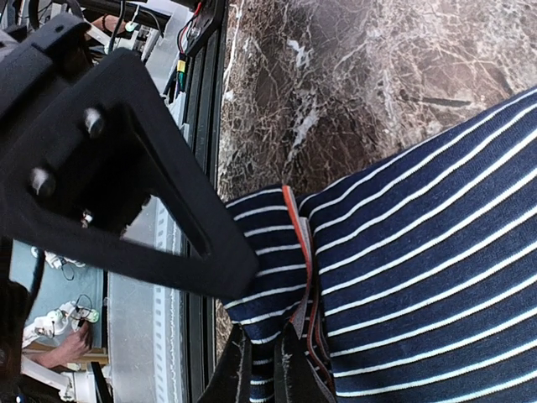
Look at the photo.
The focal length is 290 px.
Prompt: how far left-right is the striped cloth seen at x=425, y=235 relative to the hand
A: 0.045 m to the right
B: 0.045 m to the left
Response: A: 0.045 m to the right

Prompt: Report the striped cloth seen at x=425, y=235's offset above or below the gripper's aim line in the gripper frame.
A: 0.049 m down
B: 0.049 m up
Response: B: 0.049 m up

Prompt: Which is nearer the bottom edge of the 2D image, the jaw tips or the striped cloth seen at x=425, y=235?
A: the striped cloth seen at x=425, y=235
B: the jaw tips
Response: B: the jaw tips

